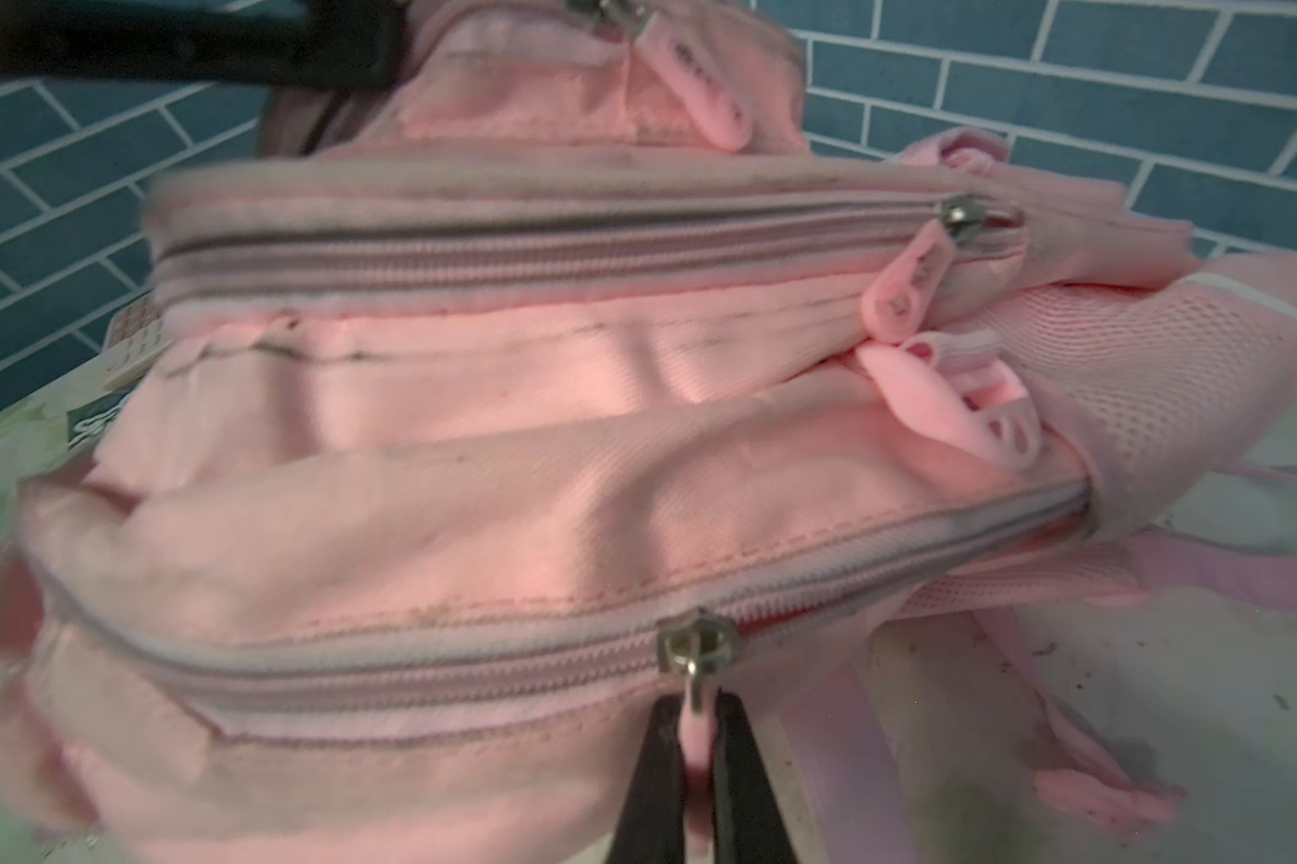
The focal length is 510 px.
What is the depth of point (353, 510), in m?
0.081
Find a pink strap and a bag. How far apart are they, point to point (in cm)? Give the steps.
Pink strap: pixel (854, 779), depth ≈ 21.1 cm
Bag: pixel (590, 366), depth ≈ 9.8 cm
Offset across the image ≈ 16.9 cm
Depth offset = 21.1 - 9.8 = 11.3 cm
Distance = √(offset across the image² + depth offset²) = √(16.9² + 11.3²) = 20.3 cm
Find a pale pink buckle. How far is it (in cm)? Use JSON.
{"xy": [950, 389], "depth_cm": 10.5}
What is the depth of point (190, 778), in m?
0.087
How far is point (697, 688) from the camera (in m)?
0.072
